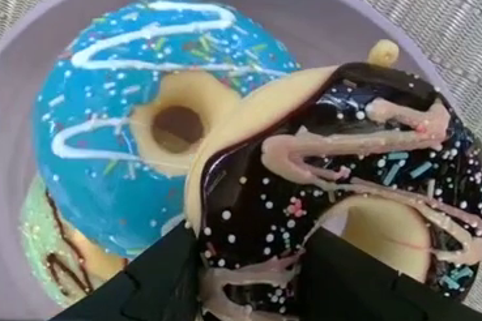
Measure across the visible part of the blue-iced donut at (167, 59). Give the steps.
Actual span: about 7.4 cm
Opposite edges: (61, 213), (223, 5)
Apparent span = sqrt((223 - 61)^2 + (213 - 5)^2) = 264 px
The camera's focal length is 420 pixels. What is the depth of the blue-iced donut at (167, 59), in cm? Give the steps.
Depth = focal length * actual span / apparent span = 420 * 7.4 / 264 = 11.8 cm
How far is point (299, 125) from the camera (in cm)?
8.1
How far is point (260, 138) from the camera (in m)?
0.081
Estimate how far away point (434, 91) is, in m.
0.087
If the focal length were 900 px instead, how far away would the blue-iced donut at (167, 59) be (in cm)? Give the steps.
Depth = focal length * actual span / apparent span = 900 * 7.4 / 264 = 25.2 cm
